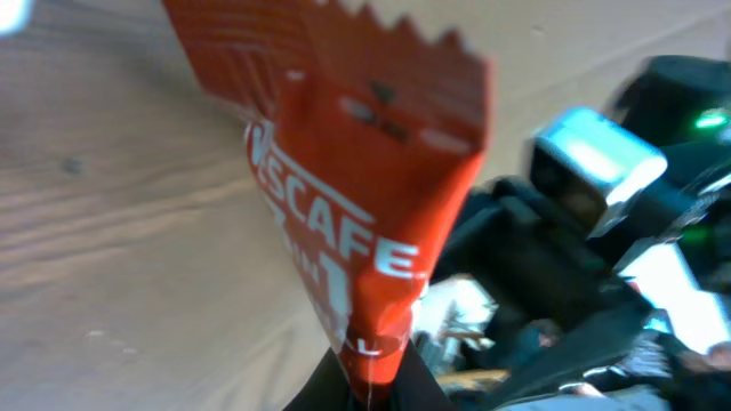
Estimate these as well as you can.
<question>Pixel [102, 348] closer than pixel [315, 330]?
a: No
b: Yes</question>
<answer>b</answer>
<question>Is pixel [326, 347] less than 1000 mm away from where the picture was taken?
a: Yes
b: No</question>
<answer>a</answer>
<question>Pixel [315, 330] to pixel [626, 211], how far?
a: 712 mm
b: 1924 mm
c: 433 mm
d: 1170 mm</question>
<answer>c</answer>
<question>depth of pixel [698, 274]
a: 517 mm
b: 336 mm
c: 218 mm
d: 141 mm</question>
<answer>c</answer>
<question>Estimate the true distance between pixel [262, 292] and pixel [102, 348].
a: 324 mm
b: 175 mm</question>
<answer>b</answer>
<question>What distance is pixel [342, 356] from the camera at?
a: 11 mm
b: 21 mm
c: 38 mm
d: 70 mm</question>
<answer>d</answer>
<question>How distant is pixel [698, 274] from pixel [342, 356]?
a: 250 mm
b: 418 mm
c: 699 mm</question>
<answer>a</answer>
